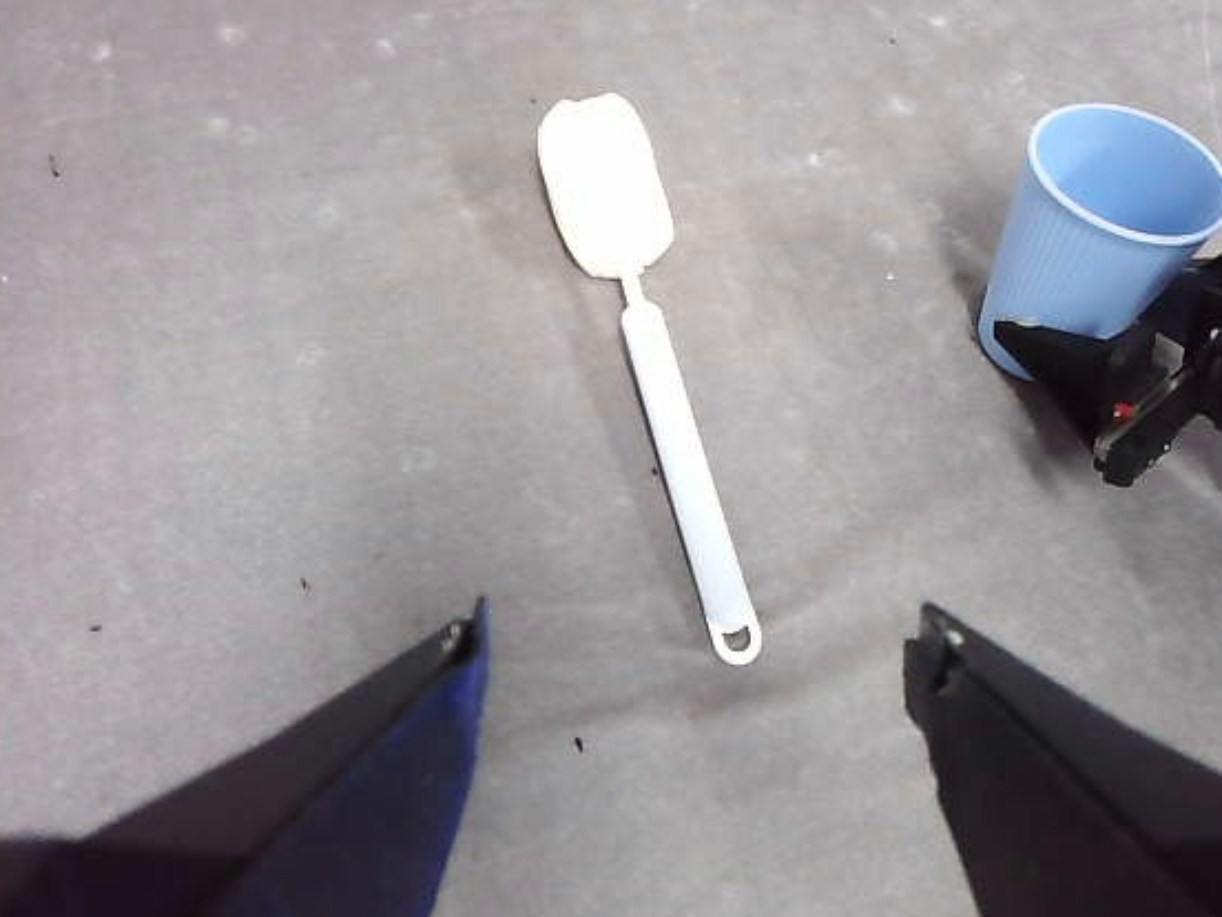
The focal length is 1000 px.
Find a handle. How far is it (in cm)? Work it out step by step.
Location: (702, 526)
Endpoints: (632, 299), (744, 663)
Span in the image = sqrt((744 - 632)^2 + (663 - 299)^2) = 381 px
Physical span: about 17.0 cm
Depth = focal length * physical span / span in the image = 1000 * 17.0 / 381 = 44.6 cm
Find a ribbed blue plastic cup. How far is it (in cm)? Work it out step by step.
Location: (1121, 193)
Endpoints: (1019, 179), (1151, 301)
Span in the image = sqrt((1151 - 1019)^2 + (301 - 179)^2) = 180 px
Physical span: about 7.3 cm
Depth = focal length * physical span / span in the image = 1000 * 7.3 / 180 = 40.6 cm
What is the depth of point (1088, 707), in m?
0.10
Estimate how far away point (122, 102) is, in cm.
52.2
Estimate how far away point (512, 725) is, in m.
0.37
